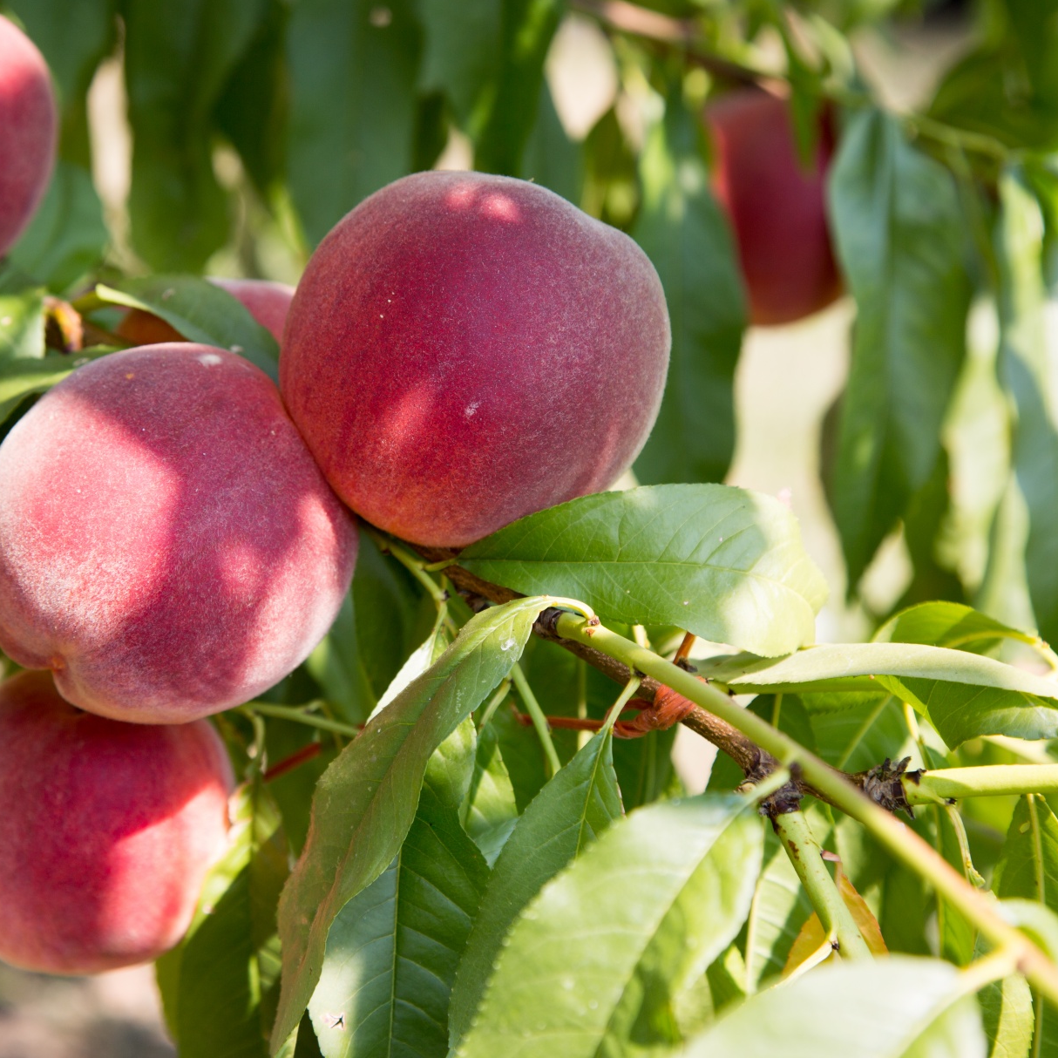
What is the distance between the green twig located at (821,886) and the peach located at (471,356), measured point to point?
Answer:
12 centimeters
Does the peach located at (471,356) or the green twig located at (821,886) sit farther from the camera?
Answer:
the peach
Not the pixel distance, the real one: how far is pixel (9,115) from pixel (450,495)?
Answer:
17 centimeters
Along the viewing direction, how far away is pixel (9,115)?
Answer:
42 centimeters
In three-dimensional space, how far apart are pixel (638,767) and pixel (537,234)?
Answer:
12 centimeters
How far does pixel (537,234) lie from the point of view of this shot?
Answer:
33 centimeters
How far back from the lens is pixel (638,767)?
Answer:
37 centimeters
